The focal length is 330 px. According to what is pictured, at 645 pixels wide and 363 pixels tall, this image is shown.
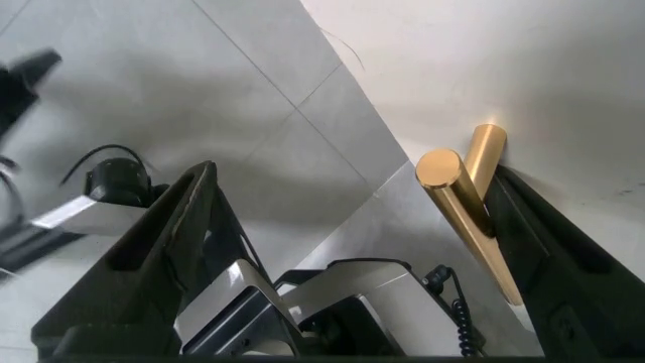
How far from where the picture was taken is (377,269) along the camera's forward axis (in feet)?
2.12

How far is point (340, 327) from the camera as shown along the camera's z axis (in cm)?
63.6

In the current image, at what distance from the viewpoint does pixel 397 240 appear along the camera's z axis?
0.85 m

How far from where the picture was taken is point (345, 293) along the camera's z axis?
0.65 metres
